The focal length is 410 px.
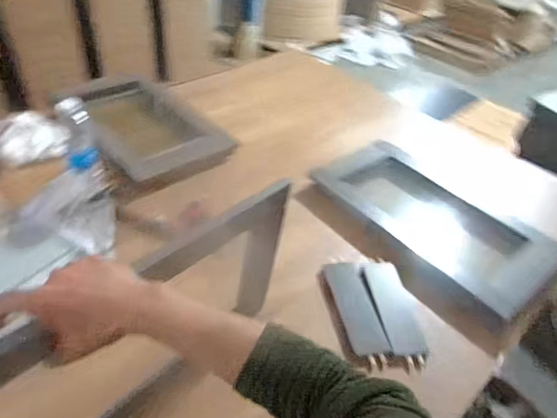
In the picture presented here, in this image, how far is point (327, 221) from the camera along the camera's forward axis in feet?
3.348

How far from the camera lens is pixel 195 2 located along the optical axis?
94.32 inches

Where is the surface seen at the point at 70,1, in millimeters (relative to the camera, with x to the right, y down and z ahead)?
(-972, -972, 1897)

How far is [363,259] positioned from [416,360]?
21.8cm

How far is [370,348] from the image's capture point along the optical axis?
27.27 inches

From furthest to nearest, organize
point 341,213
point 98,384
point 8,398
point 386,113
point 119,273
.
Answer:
point 386,113 > point 341,213 > point 98,384 > point 8,398 > point 119,273

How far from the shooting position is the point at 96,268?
370 millimetres

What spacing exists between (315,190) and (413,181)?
0.878 ft

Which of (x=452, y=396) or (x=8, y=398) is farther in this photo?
(x=452, y=396)

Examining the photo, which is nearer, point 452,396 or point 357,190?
point 452,396

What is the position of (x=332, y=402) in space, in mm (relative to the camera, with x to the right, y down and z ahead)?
(43, 157, 329)

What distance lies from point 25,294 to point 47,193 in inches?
23.59

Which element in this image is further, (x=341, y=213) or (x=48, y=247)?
(x=341, y=213)

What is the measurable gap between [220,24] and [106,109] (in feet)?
6.192

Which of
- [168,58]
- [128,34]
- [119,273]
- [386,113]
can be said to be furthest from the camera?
[168,58]

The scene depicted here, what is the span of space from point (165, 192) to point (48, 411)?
52.6cm

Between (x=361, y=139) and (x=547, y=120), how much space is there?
779mm

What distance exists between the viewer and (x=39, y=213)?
0.838 meters

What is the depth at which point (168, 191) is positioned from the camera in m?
0.992

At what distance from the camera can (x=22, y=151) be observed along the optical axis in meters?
1.010

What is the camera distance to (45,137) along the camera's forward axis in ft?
3.434

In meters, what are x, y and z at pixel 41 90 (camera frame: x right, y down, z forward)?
(-1.109, -0.555, 1.897)

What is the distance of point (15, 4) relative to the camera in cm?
179.6
